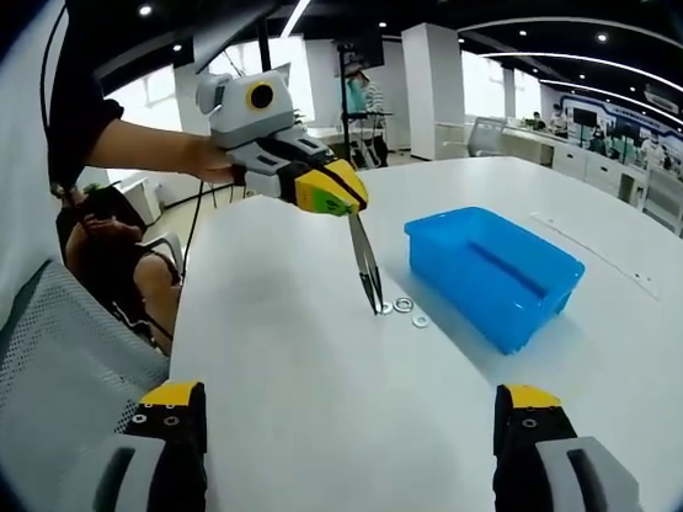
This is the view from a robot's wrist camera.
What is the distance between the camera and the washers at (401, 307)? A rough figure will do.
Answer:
Roughly 236mm.
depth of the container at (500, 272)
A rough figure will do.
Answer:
The container at (500, 272) sits about 256mm away.
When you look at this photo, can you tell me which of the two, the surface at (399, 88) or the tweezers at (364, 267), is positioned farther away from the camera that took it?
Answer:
The surface at (399, 88), it's more distant.
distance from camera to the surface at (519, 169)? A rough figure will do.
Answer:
The camera is 700mm from the surface at (519, 169).
